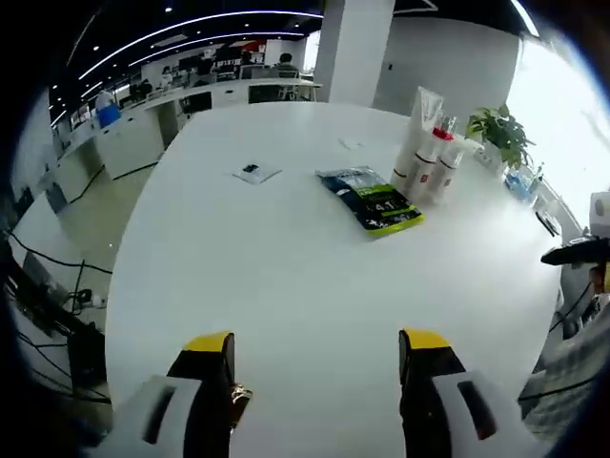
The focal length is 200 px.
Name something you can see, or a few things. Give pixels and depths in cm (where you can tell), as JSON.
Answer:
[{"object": "potted plant", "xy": [500, 134]}, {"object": "small flat packet", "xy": [254, 173], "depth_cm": 31.3}, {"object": "dark-and-green sachet pack", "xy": [372, 197], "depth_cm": 29.1}, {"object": "big round white table", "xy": [315, 276], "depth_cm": 20.0}]

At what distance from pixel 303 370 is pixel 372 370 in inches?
2.30

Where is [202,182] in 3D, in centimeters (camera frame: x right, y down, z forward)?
(-18.5, -9.7, 28.7)

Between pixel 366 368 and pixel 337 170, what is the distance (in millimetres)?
305

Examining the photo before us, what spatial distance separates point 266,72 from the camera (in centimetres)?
219.1

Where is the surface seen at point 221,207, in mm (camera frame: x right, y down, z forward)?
(-126, -46, 252)

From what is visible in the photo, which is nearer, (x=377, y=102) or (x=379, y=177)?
(x=379, y=177)

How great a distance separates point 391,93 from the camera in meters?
2.414

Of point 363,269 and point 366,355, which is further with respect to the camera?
point 363,269

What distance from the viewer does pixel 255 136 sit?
1.396ft

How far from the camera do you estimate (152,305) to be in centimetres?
15.1

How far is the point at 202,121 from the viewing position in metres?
0.533

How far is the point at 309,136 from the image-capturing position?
444 mm

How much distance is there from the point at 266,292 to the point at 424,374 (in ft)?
0.500

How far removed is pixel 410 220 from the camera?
0.267 m

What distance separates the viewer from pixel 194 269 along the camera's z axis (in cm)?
18.7

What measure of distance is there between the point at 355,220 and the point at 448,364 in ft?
0.701
